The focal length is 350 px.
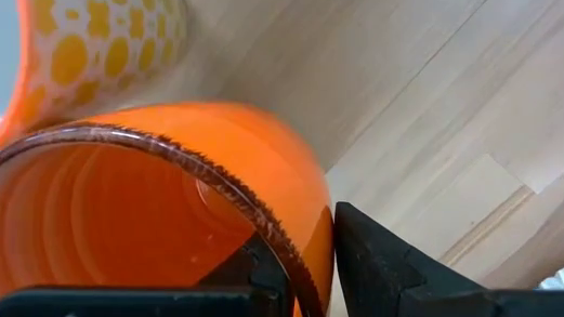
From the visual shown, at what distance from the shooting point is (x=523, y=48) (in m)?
0.190

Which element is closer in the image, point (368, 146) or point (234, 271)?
point (234, 271)

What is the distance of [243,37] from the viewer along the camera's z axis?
21.1 centimetres

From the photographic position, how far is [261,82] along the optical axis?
8.53 inches

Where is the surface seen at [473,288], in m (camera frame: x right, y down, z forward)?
(0.033, 0.022, 0.059)

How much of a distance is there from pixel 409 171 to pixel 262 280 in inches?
7.07

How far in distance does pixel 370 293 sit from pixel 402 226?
16.9 centimetres

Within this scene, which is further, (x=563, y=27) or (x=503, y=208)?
(x=503, y=208)

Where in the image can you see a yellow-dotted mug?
[103, 36]

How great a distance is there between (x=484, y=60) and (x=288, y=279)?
0.619ft

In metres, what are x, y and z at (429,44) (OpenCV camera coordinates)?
(0.084, -0.065, 0.197)

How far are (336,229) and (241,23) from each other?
15.5 centimetres

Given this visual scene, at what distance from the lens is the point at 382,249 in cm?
7.3

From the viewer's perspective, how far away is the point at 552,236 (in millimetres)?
217

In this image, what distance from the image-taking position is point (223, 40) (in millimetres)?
213

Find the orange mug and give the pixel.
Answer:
(146, 232)

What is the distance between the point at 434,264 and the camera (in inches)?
2.63

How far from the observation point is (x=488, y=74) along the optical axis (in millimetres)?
196
